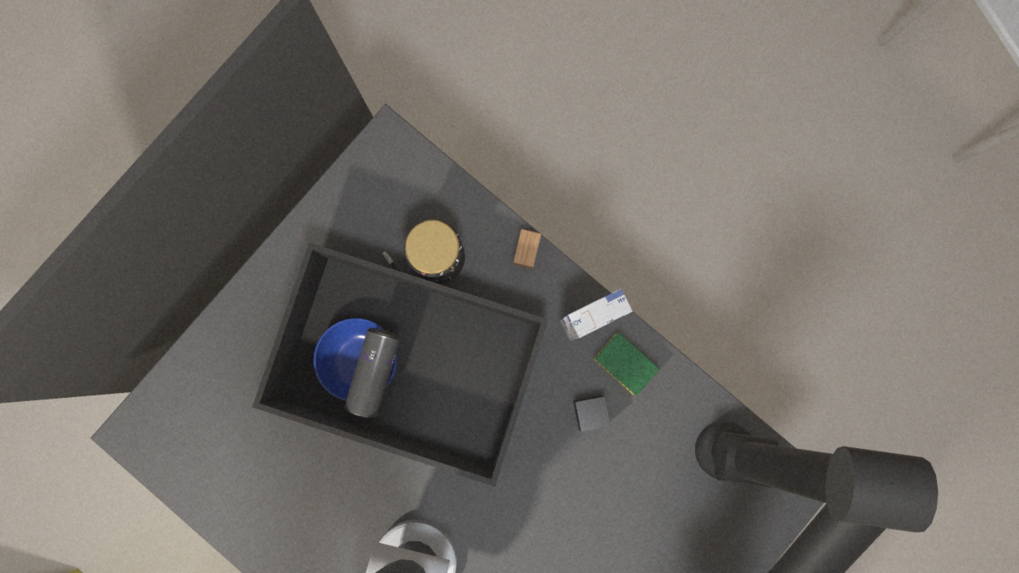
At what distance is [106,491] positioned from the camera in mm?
2283

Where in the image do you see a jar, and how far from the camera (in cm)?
(435, 251), 129.7 cm

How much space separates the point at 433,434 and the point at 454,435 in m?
0.034

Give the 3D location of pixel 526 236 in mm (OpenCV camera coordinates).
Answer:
(28, -80, 1403)

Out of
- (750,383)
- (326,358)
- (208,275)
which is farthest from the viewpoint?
(750,383)

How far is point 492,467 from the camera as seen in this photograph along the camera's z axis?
55.12 inches

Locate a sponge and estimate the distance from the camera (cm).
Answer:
(626, 364), 138.8 cm

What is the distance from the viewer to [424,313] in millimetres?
1421

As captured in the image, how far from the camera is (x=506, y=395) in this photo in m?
1.410

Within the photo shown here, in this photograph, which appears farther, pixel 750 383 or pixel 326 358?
pixel 750 383

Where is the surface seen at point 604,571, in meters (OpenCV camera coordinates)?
(0.152, 0.456, 1.390)

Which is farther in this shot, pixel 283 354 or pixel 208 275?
pixel 208 275

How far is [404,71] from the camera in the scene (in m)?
2.383

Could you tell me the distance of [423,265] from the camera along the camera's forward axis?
50.98 inches

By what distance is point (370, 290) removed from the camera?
142.4 centimetres

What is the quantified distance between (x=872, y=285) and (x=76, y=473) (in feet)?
7.139

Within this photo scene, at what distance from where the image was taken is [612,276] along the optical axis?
7.666 ft

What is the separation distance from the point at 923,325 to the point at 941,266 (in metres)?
0.171

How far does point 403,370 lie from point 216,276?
51.9 cm
